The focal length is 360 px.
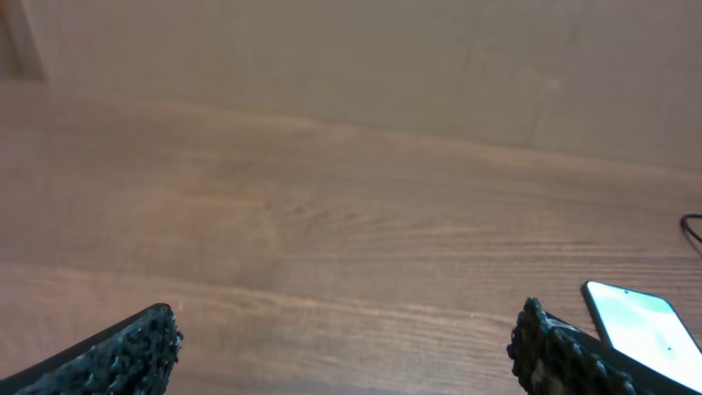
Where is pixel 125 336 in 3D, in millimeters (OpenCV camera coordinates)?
(-48, 29, 75)

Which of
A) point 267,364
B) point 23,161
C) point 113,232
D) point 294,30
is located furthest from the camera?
point 294,30

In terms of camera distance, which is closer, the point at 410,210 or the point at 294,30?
the point at 410,210

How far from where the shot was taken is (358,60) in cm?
54.1

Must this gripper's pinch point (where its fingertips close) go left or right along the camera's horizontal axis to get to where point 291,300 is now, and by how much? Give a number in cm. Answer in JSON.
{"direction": "left", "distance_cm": 4.8}

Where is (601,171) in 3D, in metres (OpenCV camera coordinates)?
(0.405, -0.043, 0.573)

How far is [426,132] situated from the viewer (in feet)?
1.97

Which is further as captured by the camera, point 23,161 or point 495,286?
point 23,161

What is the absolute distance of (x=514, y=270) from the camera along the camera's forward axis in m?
0.35

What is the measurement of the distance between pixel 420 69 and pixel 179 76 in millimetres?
378

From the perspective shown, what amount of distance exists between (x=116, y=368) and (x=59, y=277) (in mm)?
273

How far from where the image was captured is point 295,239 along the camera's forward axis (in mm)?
346

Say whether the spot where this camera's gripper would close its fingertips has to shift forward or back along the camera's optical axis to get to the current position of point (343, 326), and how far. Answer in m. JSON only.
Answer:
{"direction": "forward", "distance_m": 0.178}

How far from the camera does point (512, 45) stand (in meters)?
0.52

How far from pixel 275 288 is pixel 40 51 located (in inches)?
22.38

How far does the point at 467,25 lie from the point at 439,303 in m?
0.41

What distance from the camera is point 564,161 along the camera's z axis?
58.8 cm

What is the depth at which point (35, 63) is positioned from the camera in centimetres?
55.2

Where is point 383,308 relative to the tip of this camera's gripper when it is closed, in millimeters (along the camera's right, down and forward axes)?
(27, 57, 196)

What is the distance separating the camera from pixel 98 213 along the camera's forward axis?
341mm

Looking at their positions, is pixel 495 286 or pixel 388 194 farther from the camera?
pixel 388 194

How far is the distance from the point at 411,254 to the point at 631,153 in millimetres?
518

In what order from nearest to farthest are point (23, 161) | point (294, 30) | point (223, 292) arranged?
point (223, 292), point (23, 161), point (294, 30)

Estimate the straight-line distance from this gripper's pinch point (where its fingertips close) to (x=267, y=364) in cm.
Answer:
17.4

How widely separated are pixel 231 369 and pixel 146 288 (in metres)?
0.10

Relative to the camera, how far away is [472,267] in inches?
13.61

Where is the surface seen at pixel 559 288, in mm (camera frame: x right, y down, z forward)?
(199, 86, 339)
